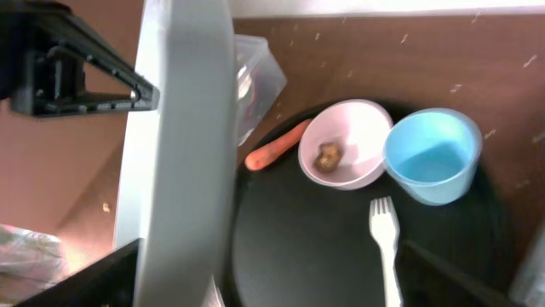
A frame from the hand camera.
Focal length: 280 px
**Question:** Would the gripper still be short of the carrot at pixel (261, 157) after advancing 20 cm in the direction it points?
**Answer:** yes

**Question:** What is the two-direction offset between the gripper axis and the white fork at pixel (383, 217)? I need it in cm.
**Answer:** right: 12.8; down: 12.7

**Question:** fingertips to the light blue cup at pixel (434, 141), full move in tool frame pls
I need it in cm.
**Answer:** right: 16.8; down: 3.5; forward: 19.2

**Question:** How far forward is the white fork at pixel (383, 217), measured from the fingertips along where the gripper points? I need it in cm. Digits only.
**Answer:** 18.5

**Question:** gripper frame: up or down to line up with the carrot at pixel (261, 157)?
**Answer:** down

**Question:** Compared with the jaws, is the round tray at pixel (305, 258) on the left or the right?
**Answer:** right

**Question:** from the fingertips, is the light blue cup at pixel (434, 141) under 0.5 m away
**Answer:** yes

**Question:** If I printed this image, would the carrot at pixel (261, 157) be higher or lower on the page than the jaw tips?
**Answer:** higher

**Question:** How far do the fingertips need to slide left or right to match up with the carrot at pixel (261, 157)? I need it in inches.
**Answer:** left: 0.6

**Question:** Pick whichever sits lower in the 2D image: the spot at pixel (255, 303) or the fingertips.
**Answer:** the spot at pixel (255, 303)

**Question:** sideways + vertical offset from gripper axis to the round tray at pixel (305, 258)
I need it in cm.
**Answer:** right: 4.3; down: 19.7

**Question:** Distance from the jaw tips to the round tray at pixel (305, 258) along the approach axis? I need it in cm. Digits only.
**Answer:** 19.3

